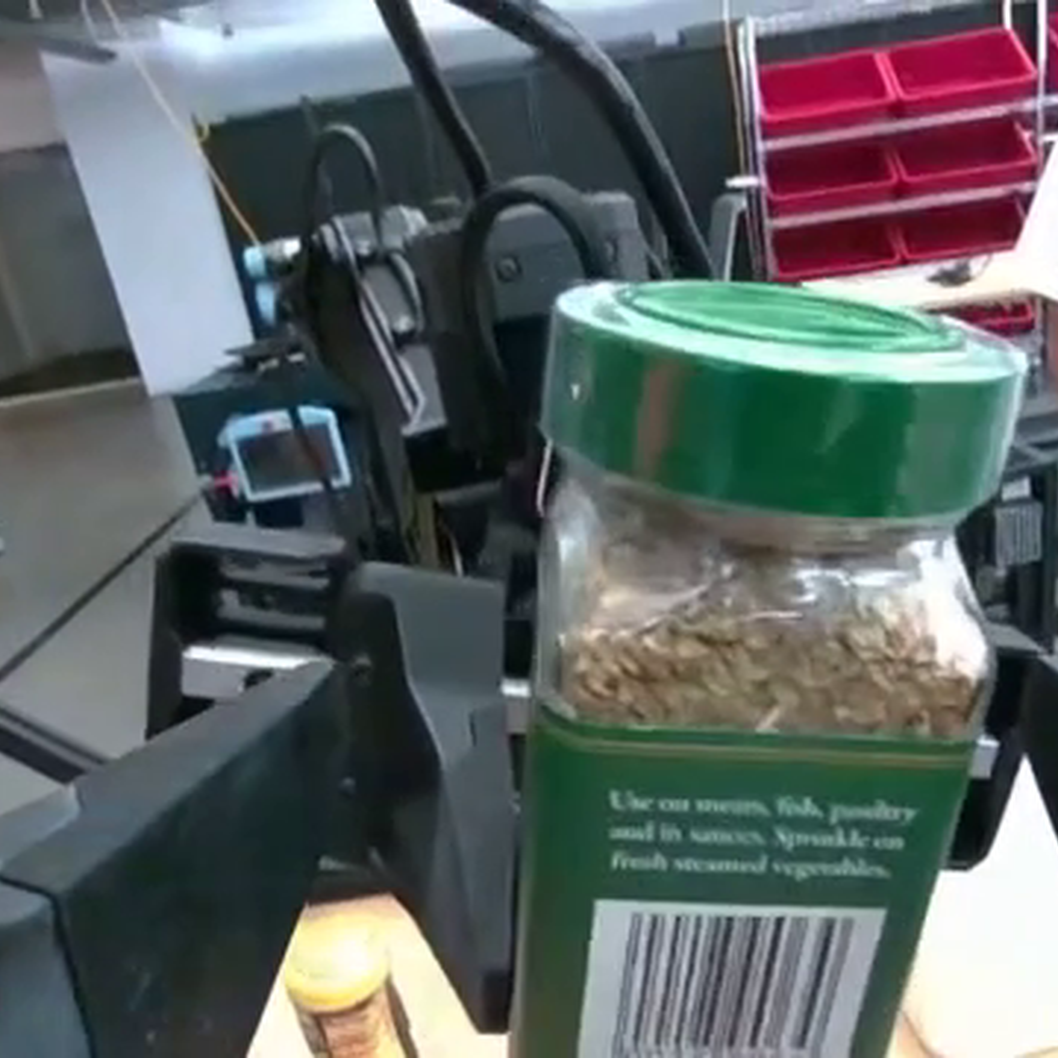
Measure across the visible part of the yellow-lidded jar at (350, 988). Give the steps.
True span ≈ 4.4 cm
Edges: (292, 999), (387, 982)
Span in pixels = √((387 - 292)² + (999 - 982)²) = 97 px
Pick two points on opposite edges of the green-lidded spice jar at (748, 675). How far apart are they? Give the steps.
True span ≈ 3.9 cm
Edges: (536, 666), (985, 687)
Span in pixels = √((985 - 536)² + (687 - 666)²) = 449 px
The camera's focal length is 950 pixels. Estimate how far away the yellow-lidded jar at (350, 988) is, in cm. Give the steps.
Depth = focal length × true span / span in pixels = 950 × 4.4 / 97 = 43.1 cm
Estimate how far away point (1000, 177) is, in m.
3.901
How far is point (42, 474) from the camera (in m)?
5.138
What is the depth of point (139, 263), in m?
4.801
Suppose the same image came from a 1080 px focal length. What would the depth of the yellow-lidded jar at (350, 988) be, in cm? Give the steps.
Depth = focal length × true span / span in pixels = 1080 × 4.4 / 97 = 49.0 cm
